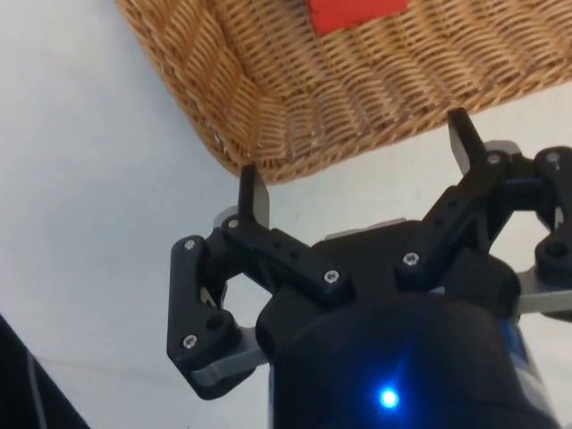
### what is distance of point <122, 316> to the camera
54.6 centimeters.

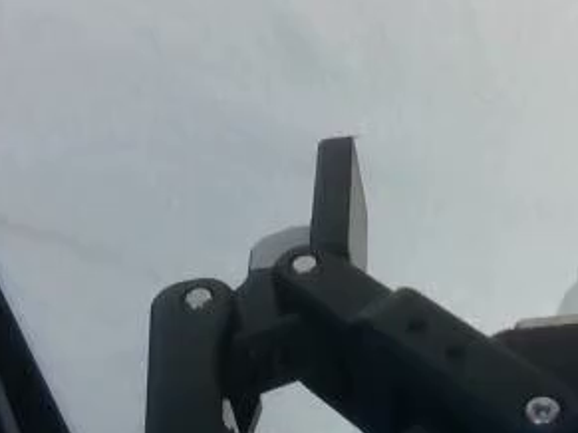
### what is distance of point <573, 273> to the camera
72.7 centimeters.

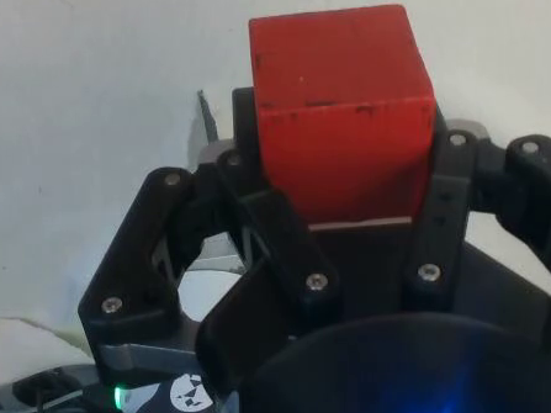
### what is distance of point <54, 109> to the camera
52.9 centimeters.

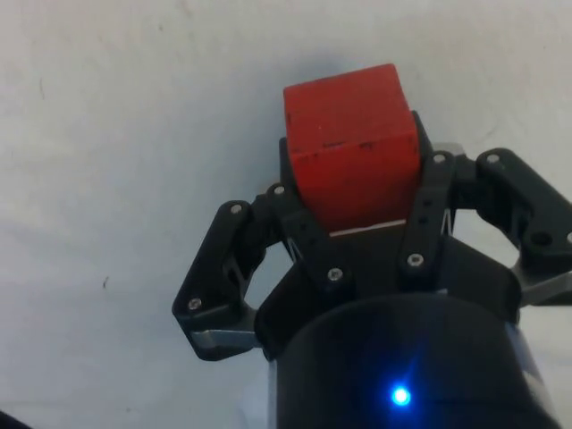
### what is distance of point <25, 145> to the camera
34.1 centimeters.

